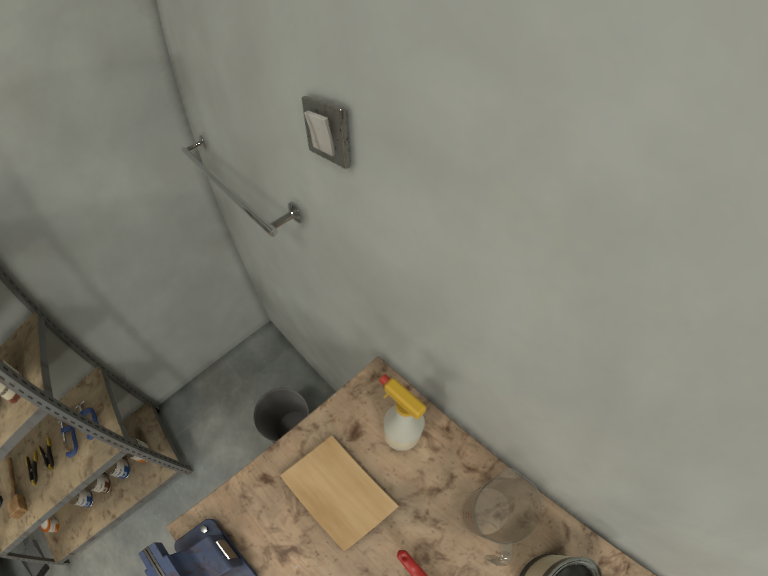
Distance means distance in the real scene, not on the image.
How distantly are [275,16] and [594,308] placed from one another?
0.51 m

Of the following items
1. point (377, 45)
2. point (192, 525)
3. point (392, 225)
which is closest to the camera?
point (377, 45)

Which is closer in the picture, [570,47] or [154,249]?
[570,47]

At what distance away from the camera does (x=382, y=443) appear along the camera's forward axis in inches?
25.19

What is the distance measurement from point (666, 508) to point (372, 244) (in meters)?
0.62

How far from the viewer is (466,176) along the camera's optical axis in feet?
0.97

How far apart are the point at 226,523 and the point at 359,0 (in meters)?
0.86

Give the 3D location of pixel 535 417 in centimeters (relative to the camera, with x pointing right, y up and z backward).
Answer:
(22.2, -19.0, -43.3)

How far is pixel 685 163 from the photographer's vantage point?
0.462ft

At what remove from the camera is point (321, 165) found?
47.2 cm

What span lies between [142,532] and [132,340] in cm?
100.9

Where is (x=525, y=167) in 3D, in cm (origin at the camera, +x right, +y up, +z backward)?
(11.4, 9.7, -24.2)

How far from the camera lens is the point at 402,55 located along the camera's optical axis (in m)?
0.26

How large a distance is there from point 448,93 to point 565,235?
15.6 centimetres

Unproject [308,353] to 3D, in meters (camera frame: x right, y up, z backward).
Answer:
(-0.354, -0.307, -1.527)

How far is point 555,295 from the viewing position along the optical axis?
0.29 m

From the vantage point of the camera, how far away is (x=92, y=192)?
2.555 ft

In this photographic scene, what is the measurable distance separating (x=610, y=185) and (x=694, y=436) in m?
0.28

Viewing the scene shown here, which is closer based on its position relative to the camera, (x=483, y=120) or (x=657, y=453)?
(x=483, y=120)

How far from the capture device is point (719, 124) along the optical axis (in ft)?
0.35

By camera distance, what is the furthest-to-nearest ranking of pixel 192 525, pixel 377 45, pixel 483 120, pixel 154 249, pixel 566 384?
pixel 154 249, pixel 192 525, pixel 566 384, pixel 377 45, pixel 483 120

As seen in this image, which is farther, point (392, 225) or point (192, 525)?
point (192, 525)

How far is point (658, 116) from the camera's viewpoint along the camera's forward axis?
13.9cm
